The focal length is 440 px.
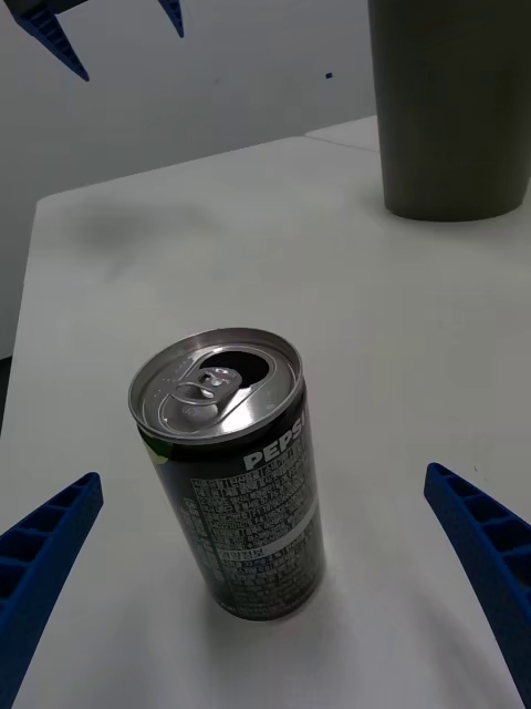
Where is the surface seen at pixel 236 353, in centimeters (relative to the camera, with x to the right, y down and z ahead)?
(-0.8, -0.1, 13.5)

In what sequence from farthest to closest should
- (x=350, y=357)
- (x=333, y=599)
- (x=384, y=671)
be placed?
(x=350, y=357) > (x=333, y=599) > (x=384, y=671)

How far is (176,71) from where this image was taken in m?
1.119

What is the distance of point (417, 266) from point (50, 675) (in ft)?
1.229

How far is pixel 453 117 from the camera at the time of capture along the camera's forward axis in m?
0.400

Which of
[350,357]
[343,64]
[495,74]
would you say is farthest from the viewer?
[343,64]

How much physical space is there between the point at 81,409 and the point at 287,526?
198 millimetres

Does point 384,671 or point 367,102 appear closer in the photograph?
point 384,671

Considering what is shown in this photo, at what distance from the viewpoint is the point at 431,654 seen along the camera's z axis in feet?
0.476

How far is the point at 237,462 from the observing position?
109 millimetres

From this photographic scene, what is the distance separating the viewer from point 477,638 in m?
0.147

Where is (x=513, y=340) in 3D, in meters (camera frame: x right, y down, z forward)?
(0.167, -0.011, 0.284)

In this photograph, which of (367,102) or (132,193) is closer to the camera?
(132,193)

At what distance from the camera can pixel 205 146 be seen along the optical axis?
123.0cm

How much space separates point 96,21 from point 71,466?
1.206 meters

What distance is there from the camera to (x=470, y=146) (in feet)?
1.345

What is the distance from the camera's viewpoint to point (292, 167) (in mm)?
753

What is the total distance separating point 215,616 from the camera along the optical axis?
0.540 feet

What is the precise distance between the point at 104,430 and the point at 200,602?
0.129 meters

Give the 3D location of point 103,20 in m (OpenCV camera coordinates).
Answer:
(-0.378, -0.810, 1.031)

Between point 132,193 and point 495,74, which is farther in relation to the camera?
point 132,193

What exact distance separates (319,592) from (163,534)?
0.245 feet

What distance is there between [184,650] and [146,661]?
0.014 meters
